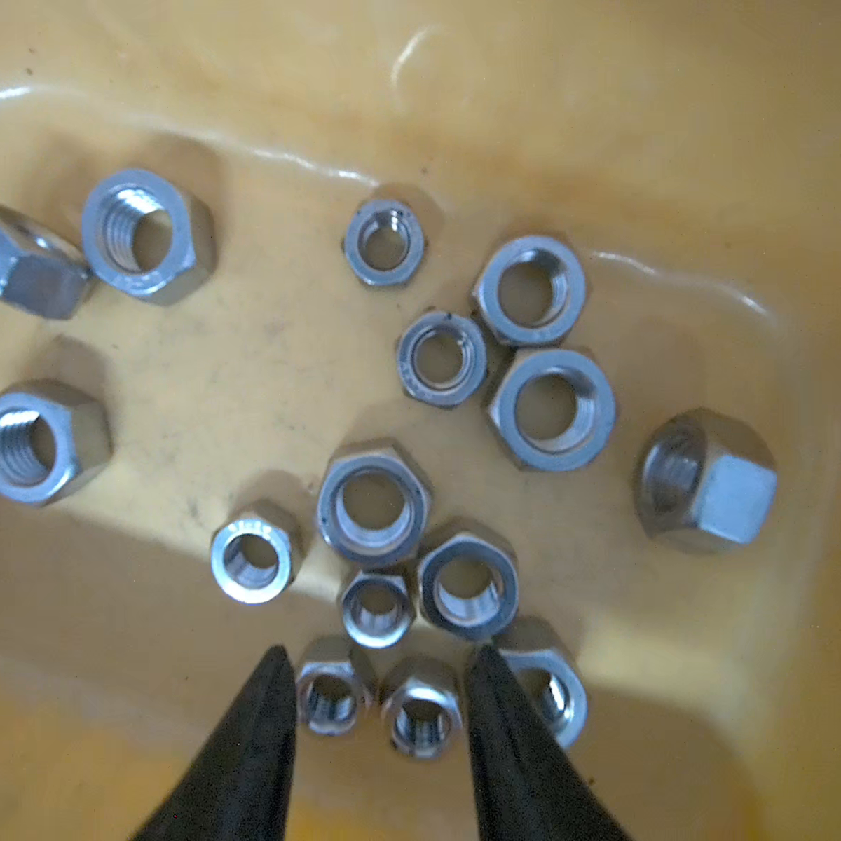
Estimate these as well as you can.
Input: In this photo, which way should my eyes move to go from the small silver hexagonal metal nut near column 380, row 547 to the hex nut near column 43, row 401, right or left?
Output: Left
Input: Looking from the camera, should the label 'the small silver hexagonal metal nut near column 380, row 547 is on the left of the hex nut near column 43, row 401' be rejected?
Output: Yes
